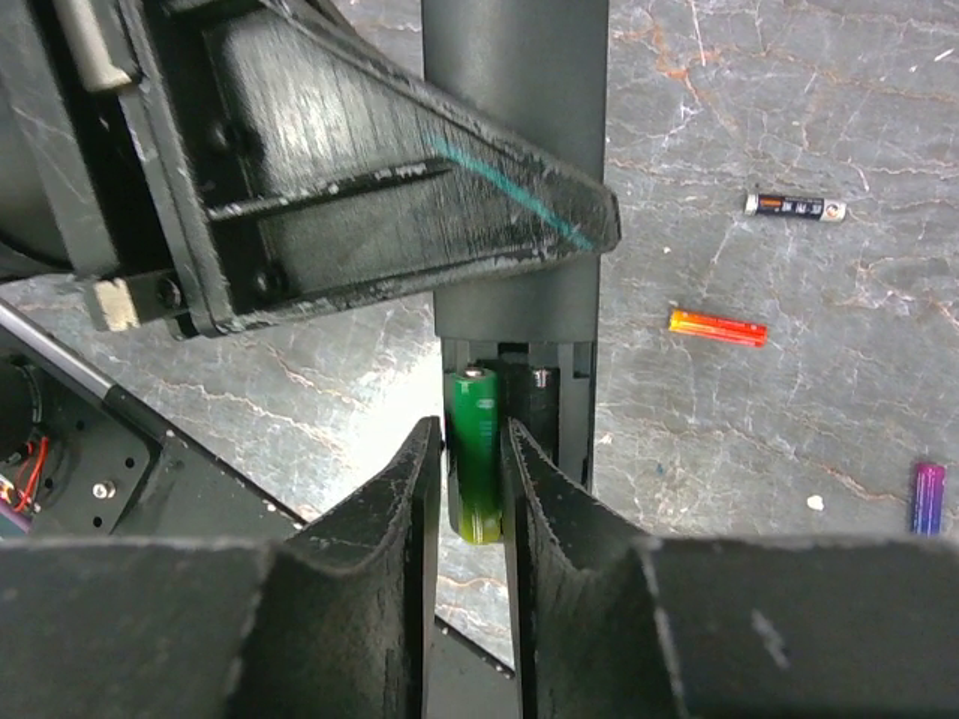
If we only count the gripper's forward direction, how far is the purple battery at x=931, y=475 from the fingertips, in centimeters?

about 3.8 cm

Do we move right or left to line up with the purple battery at x=931, y=475?

right

Current distance from fingertips to the green battery at x=474, y=418, in centimeters?

about 1.6 cm

